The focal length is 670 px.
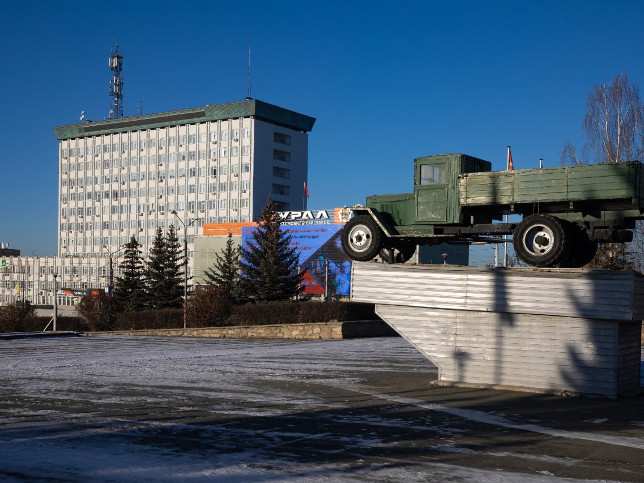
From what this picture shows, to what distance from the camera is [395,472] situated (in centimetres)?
742

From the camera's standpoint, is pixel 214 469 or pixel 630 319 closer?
pixel 214 469

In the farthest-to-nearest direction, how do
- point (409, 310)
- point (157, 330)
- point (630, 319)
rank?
point (157, 330), point (409, 310), point (630, 319)

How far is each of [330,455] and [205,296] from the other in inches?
1320

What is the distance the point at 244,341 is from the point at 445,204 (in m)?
17.4

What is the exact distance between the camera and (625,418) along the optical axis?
1073 cm

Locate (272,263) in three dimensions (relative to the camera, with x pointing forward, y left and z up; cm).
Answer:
(4405, 327, -141)

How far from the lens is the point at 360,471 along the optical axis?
24.4 feet

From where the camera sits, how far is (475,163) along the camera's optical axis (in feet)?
47.0

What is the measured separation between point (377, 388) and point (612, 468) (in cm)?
627

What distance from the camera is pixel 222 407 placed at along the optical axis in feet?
36.8

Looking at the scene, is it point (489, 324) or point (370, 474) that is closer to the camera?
point (370, 474)

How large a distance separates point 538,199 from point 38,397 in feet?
32.4

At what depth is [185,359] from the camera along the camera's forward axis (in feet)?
63.4

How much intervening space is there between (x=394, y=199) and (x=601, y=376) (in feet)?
18.0

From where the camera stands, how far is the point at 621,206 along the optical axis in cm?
1221

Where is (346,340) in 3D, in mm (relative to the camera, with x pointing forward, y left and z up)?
(28581, -1060, -4218)

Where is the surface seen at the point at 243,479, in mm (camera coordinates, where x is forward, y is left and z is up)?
(7083, 830, -2510)

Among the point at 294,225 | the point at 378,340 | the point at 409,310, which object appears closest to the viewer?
the point at 409,310

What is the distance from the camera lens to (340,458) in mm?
7985

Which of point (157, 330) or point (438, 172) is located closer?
point (438, 172)

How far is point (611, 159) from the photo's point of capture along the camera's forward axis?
35139mm

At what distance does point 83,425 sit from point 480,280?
7.68m
